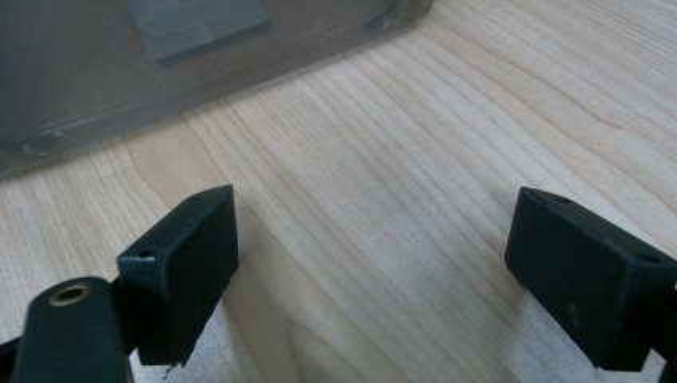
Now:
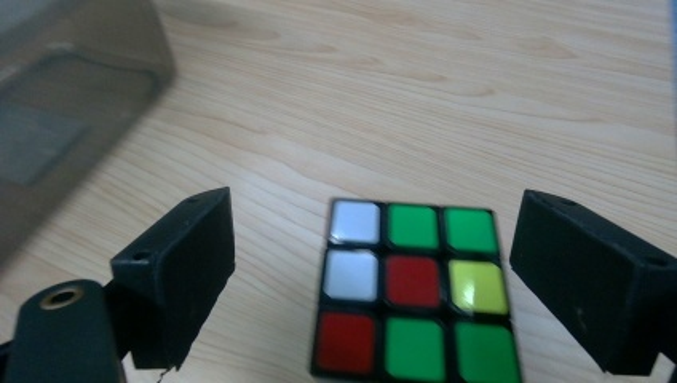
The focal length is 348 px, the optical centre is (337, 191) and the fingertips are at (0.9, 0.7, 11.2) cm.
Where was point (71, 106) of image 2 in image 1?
out of view
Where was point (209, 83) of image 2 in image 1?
[517, 12]
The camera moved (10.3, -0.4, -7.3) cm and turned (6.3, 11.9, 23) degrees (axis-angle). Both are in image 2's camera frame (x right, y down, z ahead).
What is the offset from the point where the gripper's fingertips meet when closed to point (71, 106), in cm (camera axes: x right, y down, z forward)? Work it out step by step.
Same point in image 1: out of view, so can't triangulate
Estimated depth ≈ 23.6 cm
Right of the camera ≈ -18.3 cm
Down from the camera ≈ -5.8 cm
Offset = (right, down, depth) - fingertips = (-18.3, -5.8, 23.6) - (0.9, 0.7, 11.2) = (-19.2, -6.5, 12.4) cm
Between the fingers? no
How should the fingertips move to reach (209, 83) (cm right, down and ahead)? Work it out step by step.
Same point in image 1: (517, 12)
Lens distortion: small
Without the rotation = (517, 12) rotated by (-6.3, -11.9, -23) degrees = (362, 30)
Shift in x = 362 - 209 = 153 px
Pixels from centre = 362 - 337 = 25 px
Depth = (focal length · move right - pixels from centre · move ahead) / shift = (348 · 10.3 - 25 · (-7.3)) / 153 = (3584.4 - (-182.5)) / 153 = 3766.9 / 153 = 24.6 cm
Right of the camera = (x - centre x) · depth / focal length = (209 - 337) · 24.6 / 348 = -9.0 cm
Down from the camera = (y - centre y) · depth / focal length = (83 - 191) · 24.6 / 348 = -7.6 cm
Offset = (right, down, depth) - fingertips = (-9.0, -7.6, 24.6) - (0.9, 0.7, 11.2) = (-9.9, -8.3, 13.4) cm
Between the fingers? no
